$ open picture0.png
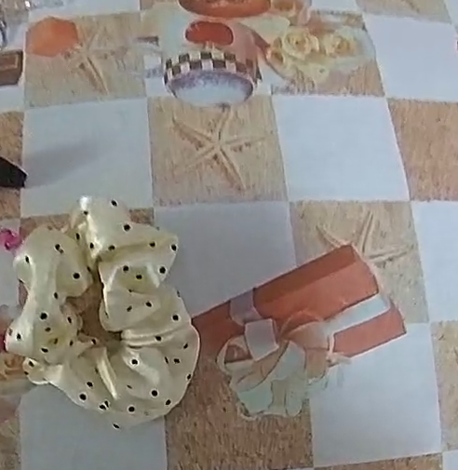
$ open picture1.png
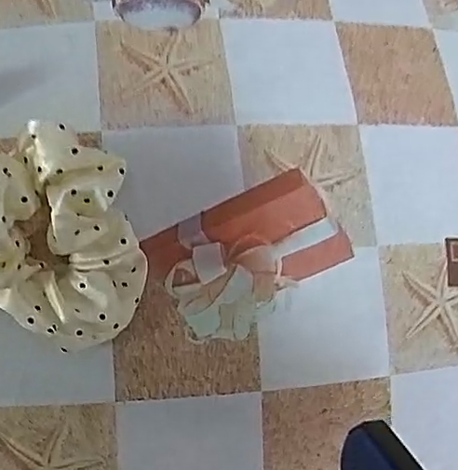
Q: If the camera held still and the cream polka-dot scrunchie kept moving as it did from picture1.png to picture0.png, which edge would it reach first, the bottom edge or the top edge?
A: the bottom edge
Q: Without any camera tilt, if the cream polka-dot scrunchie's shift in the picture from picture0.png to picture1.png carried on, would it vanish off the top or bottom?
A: top
